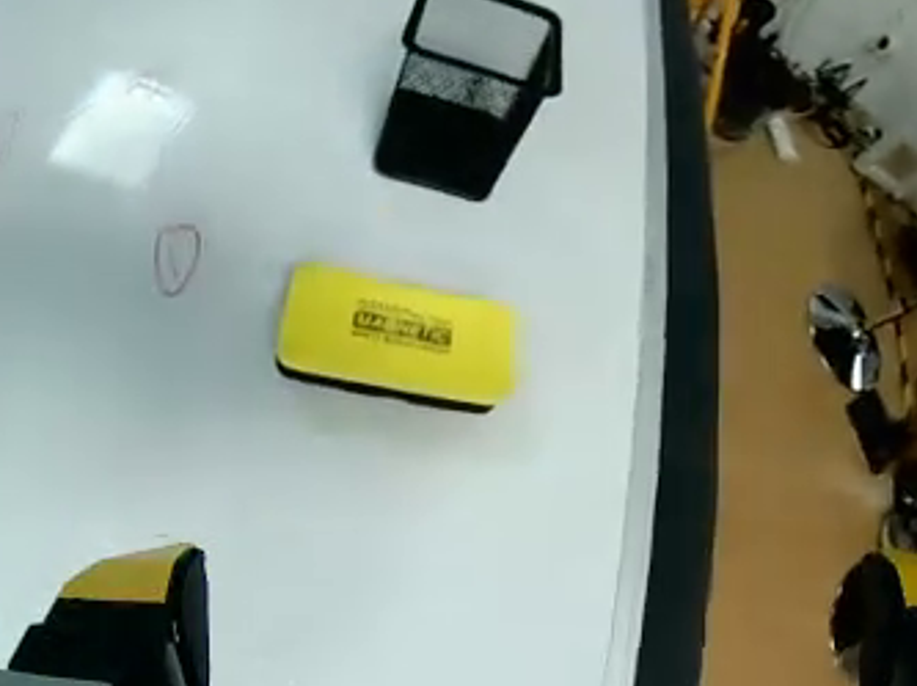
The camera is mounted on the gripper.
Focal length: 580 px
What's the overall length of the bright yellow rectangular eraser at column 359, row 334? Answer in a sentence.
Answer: The physical length of the bright yellow rectangular eraser at column 359, row 334 comes to roughly 10.8 centimeters.
